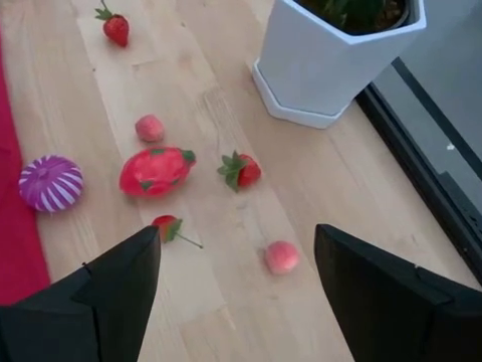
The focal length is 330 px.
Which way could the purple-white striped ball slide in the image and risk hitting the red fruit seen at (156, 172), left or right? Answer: right
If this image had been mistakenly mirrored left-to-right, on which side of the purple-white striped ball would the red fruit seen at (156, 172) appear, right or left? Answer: left
